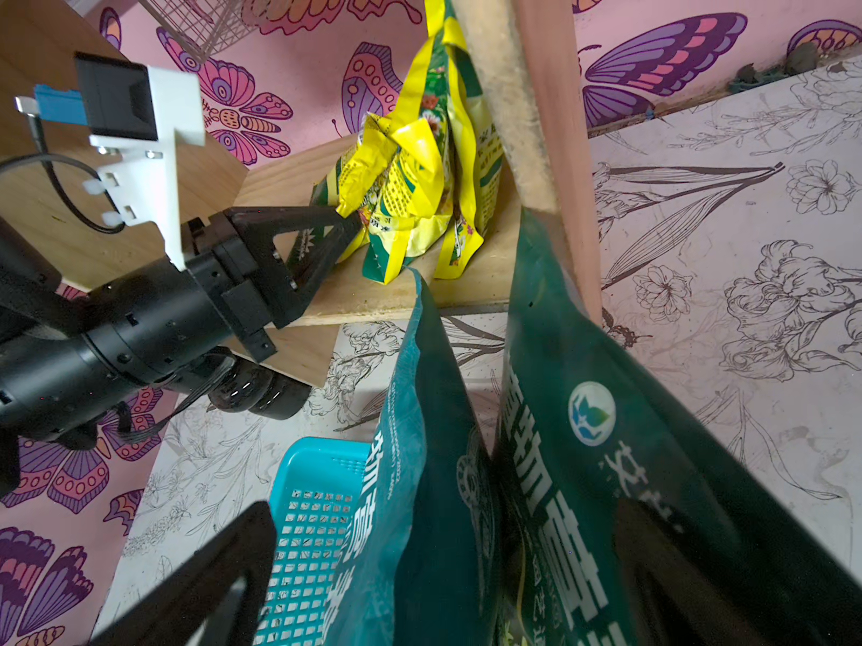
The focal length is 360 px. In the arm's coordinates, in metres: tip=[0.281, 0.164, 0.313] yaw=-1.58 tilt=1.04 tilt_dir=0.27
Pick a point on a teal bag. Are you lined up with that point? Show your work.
Teal bag: pixel (415, 590)
Spot straight below the gripper: (527, 529)
Gap right in the picture ≈ -0.022 m
Gap up in the picture ≈ -0.016 m
Picture right, in the arm's axes = (cos(yaw), sin(yaw)) = (cos(-1.58), sin(-1.58)) = (-0.009, -1.000)
Picture up, in the arm's axes = (-sin(yaw), cos(yaw)) = (1.000, -0.009)
Move = gap right · picture right + gap up · picture up = -0.022 · (-0.009, -1.000) + (-0.016) · (1.000, -0.009) = (-0.016, 0.022) m
Target = tip + move = (0.281, 0.164) + (-0.016, 0.022) = (0.265, 0.186) m
Distance to move = √((-0.016)² + 0.022²) = 0.027 m
Lined up (within 0.02 m)? 0.027 ≥ 0.02, so no
